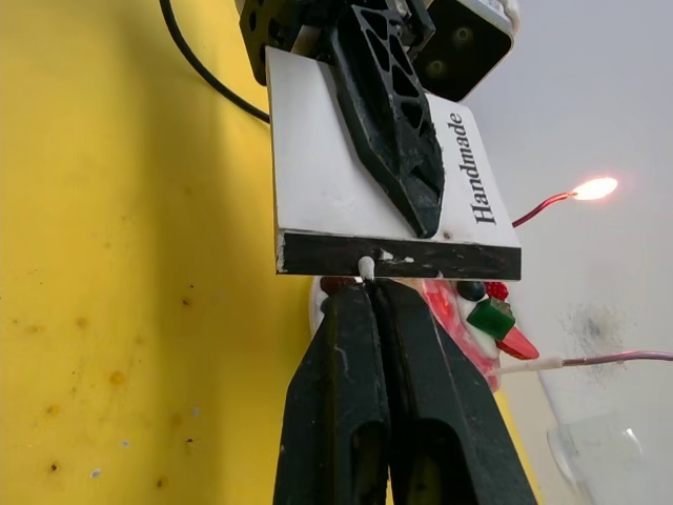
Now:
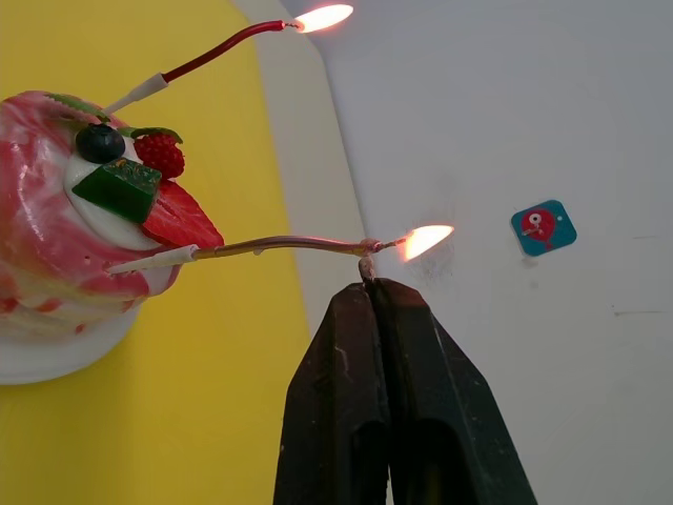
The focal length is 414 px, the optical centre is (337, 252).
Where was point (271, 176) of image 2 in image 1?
hidden
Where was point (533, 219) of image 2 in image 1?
out of view
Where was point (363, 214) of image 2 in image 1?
hidden
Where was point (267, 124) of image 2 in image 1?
hidden
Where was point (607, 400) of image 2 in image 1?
out of view
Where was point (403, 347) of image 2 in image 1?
on the gripper
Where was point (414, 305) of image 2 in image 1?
on the gripper
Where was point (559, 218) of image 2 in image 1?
out of view
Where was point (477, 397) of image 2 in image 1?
on the gripper
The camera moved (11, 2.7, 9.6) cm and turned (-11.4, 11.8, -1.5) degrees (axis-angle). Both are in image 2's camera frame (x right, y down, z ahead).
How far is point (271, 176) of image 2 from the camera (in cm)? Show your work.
Same point in image 1: hidden, so can't triangulate
Depth by eye ≈ 46.1 cm
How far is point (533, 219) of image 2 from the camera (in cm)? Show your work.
Same point in image 1: out of view, so can't triangulate
Depth by eye ≈ 61.9 cm
